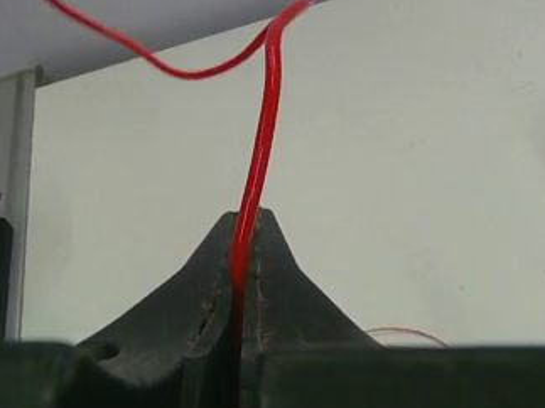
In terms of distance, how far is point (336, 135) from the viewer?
50.5 cm

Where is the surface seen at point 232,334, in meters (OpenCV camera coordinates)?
(-0.005, 0.016, 0.084)

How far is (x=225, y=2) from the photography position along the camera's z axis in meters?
0.625

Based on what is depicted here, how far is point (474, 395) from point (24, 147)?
58.3 cm

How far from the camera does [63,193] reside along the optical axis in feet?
1.732

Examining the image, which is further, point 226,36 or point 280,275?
point 226,36

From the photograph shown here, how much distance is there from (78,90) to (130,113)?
0.073 metres

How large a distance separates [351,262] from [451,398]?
1.323 feet

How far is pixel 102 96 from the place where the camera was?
0.595 meters

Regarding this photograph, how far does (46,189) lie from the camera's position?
0.535 metres

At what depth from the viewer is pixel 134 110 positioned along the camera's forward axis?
1.883 feet

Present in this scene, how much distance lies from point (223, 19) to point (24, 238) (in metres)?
0.282

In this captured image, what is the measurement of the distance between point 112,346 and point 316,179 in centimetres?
41.1

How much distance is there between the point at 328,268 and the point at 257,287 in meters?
0.340

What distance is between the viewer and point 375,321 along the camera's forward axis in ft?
1.329

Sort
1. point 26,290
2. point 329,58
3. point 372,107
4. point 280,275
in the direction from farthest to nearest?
point 329,58
point 372,107
point 26,290
point 280,275

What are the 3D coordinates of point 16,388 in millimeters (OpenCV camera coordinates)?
(-13, 9, 34)

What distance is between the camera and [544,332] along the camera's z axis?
1.242 ft

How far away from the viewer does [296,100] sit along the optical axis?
0.539 m

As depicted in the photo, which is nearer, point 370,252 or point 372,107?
point 370,252

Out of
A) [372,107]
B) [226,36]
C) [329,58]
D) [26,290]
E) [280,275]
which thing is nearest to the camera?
[280,275]

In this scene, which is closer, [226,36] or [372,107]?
[372,107]

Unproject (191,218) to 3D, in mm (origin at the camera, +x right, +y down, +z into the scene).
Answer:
(-58, 10, 484)
